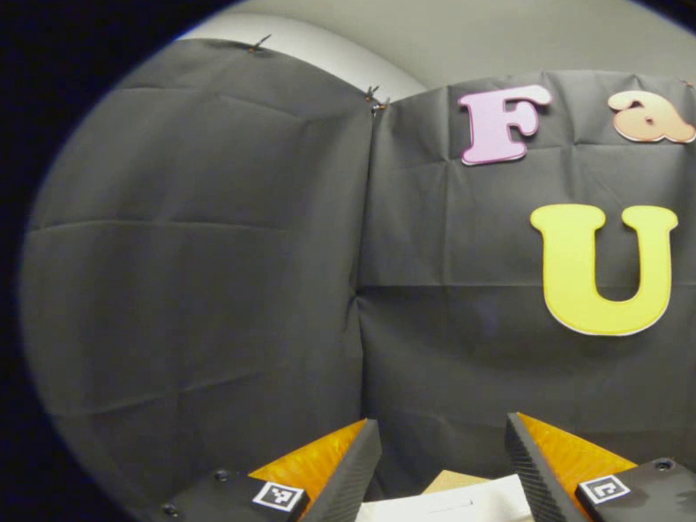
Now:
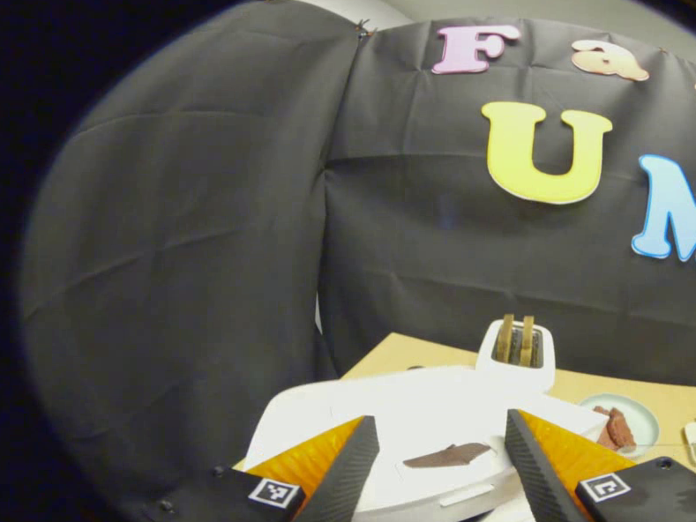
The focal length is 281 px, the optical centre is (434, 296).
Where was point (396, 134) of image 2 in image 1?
[433, 255]
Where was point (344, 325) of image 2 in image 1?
[391, 457]
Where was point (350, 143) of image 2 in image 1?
[382, 265]
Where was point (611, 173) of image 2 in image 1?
[679, 282]
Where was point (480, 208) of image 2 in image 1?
[538, 349]
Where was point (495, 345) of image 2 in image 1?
hidden
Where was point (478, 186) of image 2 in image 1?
[536, 324]
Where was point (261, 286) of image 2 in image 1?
[298, 426]
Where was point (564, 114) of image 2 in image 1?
[624, 213]
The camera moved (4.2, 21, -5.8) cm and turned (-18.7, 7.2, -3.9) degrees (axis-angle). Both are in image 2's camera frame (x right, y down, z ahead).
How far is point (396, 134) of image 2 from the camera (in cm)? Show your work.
Same point in image 1: (433, 255)
Lens distortion: too large to triangulate
Depth ≈ 75.5 cm
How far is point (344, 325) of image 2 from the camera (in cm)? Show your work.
Same point in image 1: (391, 457)
Lens distortion: too large to triangulate
Depth ≈ 103.6 cm
